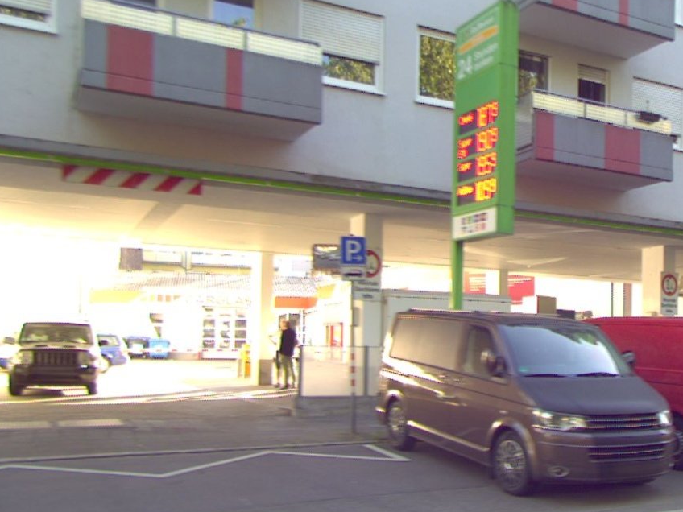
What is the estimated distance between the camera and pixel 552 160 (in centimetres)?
1522

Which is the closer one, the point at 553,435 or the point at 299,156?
the point at 553,435

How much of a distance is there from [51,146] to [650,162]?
1067 centimetres

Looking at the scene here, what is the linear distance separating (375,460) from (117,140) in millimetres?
6814

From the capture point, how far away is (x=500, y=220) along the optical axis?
11549mm

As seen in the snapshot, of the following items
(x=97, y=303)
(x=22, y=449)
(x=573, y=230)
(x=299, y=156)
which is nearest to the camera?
(x=22, y=449)

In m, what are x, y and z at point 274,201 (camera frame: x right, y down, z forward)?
(-1.20, -0.97, 15.67)

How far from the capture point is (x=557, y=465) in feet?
25.0

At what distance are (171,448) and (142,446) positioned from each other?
36 cm

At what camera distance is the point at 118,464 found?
9285 mm

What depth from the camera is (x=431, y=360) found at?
9.87m

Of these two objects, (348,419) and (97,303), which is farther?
(97,303)

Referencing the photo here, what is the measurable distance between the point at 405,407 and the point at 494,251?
12791 millimetres

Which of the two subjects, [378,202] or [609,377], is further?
[378,202]

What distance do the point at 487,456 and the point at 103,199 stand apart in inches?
411

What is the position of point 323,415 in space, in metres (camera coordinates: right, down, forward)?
(-0.28, 2.58, 13.46)

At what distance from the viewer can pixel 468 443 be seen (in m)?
8.95

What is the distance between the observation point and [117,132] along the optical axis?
13.4 meters

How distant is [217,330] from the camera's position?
55.4 m

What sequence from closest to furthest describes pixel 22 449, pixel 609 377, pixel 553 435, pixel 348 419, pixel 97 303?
1. pixel 553 435
2. pixel 609 377
3. pixel 22 449
4. pixel 348 419
5. pixel 97 303

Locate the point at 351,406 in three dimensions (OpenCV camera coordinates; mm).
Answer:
(197, 2617, 14421)

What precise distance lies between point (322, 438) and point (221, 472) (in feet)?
8.03

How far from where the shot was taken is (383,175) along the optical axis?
1496 cm
